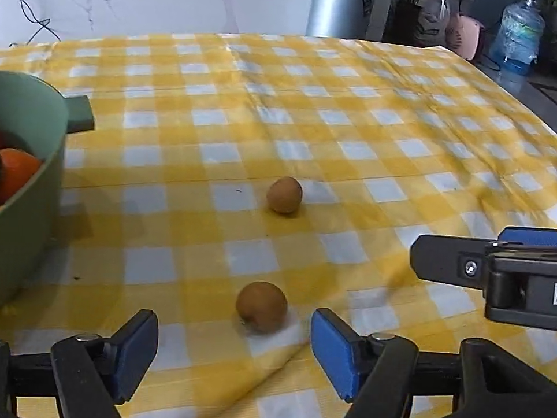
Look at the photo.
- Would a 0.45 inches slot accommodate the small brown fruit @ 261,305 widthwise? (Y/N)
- N
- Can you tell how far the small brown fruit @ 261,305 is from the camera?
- 8.5 inches
